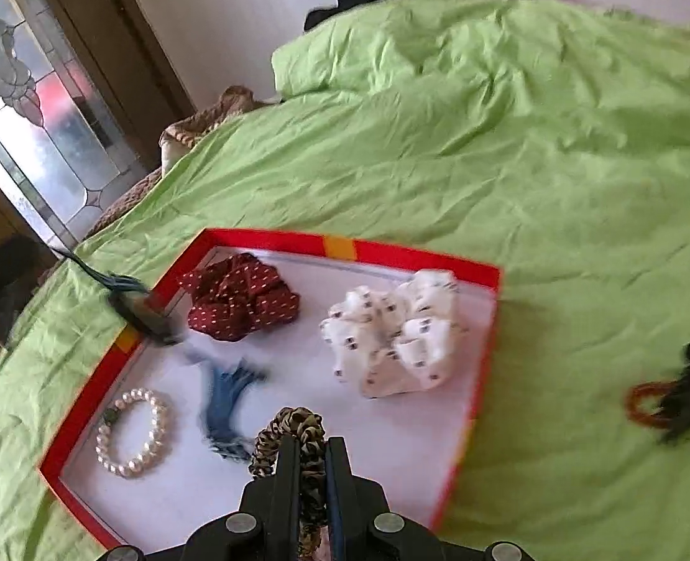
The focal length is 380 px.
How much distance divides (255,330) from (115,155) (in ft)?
3.022

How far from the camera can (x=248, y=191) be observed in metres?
0.449

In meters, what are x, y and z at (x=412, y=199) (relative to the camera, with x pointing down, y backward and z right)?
(-0.080, -0.366, 0.066)

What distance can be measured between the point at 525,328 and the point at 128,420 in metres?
0.296

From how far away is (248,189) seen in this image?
0.453 m

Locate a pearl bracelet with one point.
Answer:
(133,433)

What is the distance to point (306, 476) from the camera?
0.103 metres

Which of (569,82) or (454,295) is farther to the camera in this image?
(569,82)

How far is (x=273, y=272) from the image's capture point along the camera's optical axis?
0.276 metres

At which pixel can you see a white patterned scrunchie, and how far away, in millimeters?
[397, 336], 217 millimeters

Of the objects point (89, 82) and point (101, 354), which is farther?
point (89, 82)

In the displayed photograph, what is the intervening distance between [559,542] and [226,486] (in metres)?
0.193

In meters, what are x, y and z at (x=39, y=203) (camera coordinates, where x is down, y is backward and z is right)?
(-0.233, -0.716, -0.741)

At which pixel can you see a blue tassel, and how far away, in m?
(226, 411), 0.230 m

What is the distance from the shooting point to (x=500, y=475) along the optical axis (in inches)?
6.85

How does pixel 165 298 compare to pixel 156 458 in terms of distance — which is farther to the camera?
pixel 165 298

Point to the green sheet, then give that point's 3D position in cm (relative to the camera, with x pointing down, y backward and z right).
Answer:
(562,168), at (-13.0, -35.7, 23.6)

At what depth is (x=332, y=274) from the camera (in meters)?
0.303

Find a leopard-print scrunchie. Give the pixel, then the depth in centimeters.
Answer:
(291, 426), 12.3 centimeters

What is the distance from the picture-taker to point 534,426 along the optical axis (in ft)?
0.619

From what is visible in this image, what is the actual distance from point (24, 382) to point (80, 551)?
237mm

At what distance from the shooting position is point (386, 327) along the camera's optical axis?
0.226m

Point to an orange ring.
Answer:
(636, 403)
